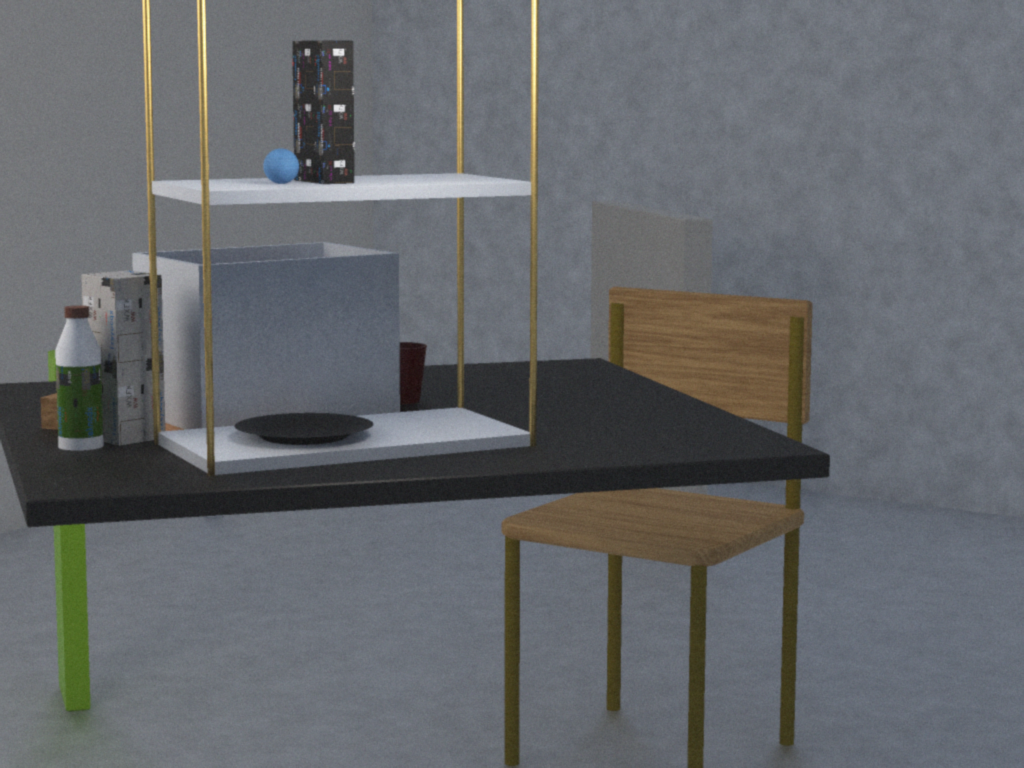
the bottle span across = 0.05 metres.
estimated 3D distance, the ball at (281, 166) to the box at (323, 111) = 0.08 metres.
the bottle range from camera = 2.51 metres.
the ball z distance from camera = 2.44 metres.
the box at (323, 111) measured length = 0.17 metres.
